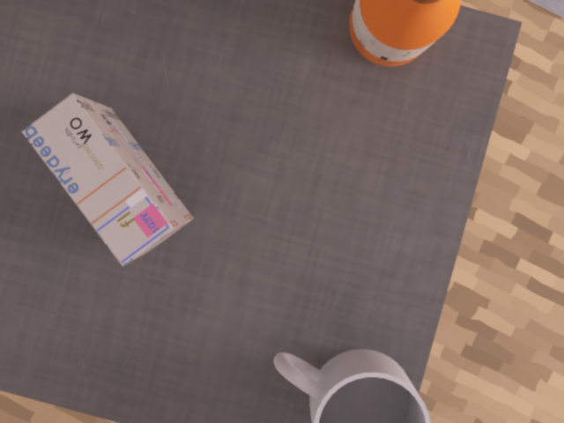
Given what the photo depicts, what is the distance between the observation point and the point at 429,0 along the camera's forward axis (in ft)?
2.14

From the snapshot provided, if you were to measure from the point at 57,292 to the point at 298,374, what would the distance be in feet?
0.65

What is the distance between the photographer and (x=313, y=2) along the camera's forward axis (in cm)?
88.0

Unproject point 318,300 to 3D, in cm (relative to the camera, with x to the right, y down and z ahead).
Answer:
(2.6, 6.5, 88.6)

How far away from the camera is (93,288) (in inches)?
34.87

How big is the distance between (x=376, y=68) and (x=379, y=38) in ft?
0.41

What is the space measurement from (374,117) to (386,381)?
0.623 ft

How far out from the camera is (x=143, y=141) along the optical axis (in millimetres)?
883

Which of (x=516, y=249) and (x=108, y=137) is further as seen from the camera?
(x=516, y=249)

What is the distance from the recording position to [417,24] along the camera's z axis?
0.71 meters

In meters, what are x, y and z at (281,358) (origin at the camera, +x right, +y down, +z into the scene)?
(0.000, 0.098, 0.817)

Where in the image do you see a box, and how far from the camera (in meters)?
(107, 176), 0.717 meters

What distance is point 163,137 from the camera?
34.75 inches

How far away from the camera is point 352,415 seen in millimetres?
885

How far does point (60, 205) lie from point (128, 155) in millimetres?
140

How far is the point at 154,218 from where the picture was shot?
2.354ft

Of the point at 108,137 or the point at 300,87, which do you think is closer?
the point at 108,137
